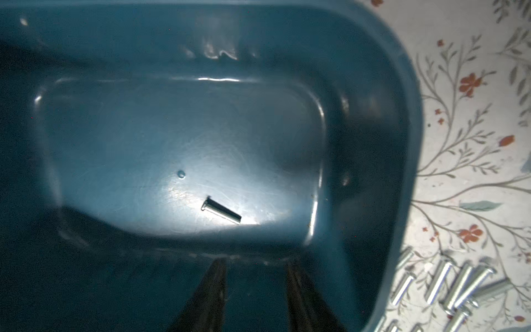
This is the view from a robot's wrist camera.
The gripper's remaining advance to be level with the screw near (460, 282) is 3.6 cm.
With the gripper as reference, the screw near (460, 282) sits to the right.
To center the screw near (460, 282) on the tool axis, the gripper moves 16.7 cm to the right and 6.4 cm down.
